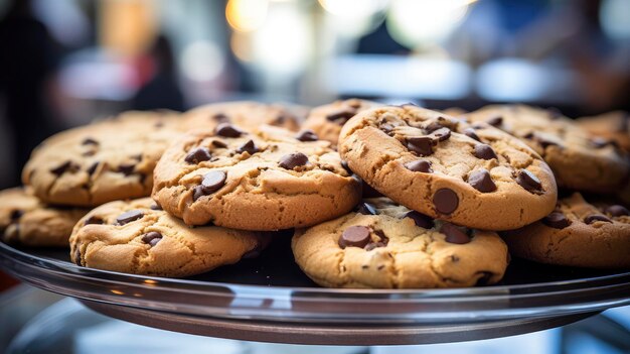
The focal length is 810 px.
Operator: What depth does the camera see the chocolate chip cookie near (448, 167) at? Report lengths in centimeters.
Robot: 29.9
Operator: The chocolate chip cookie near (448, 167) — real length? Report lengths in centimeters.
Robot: 8.3
